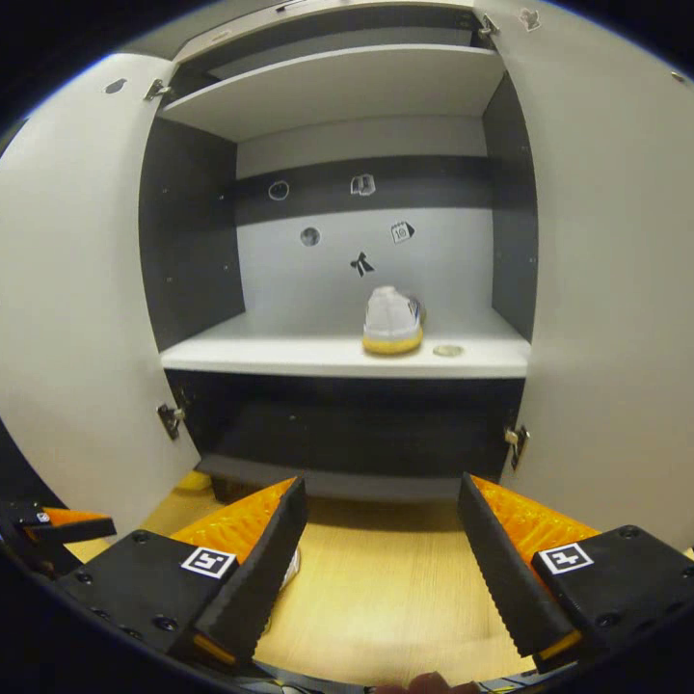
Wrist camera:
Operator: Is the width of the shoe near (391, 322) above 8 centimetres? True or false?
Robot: false
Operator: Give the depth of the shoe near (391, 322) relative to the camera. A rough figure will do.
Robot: 28 centimetres
